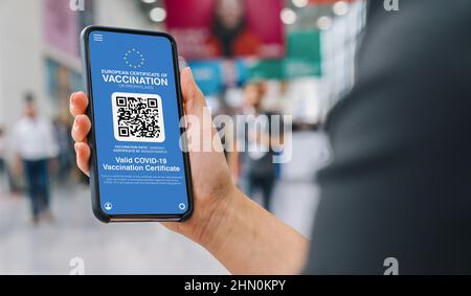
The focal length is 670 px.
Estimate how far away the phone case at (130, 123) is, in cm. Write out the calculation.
Edge pixels: (126, 28), (138, 222)
Actual size ≈ 18.3 cm
Apparent size = √((138 − 126)² + (222 − 28)²) = 194 px
Depth = focal length × actual size / apparent size = 670 × 18.3 / 194 = 63.2 cm
